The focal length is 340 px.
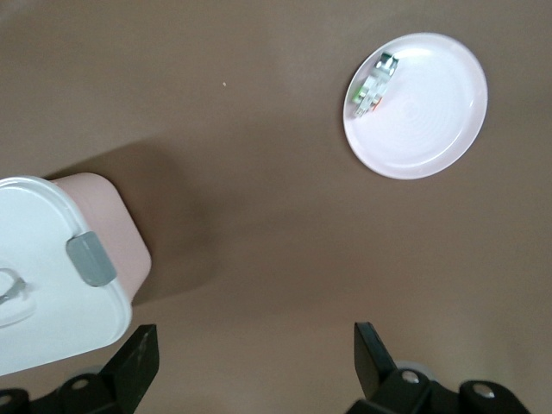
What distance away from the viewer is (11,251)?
0.391 meters

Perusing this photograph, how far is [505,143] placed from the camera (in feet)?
1.512

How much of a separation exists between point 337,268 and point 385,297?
9.5 centimetres

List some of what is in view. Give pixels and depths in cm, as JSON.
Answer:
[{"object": "pink plate", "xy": [423, 108], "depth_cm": 45.2}]

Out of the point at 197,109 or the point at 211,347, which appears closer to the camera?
the point at 197,109

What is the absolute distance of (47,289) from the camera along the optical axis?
0.405 metres

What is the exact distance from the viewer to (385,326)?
0.570 m

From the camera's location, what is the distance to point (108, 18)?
0.443 meters

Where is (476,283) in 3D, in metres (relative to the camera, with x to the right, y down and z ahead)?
(0.320, 0.121, 0.533)

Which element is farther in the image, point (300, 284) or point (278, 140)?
point (300, 284)

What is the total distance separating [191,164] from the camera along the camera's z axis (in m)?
0.501

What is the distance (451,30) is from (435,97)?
0.267 feet

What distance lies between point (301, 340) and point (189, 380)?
239 mm

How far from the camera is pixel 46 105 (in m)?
0.486

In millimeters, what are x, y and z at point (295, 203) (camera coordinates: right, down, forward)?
(27, -8, 509)

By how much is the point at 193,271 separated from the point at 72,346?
7.68 inches

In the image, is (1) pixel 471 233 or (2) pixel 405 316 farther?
(2) pixel 405 316

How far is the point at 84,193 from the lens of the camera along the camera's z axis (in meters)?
0.432
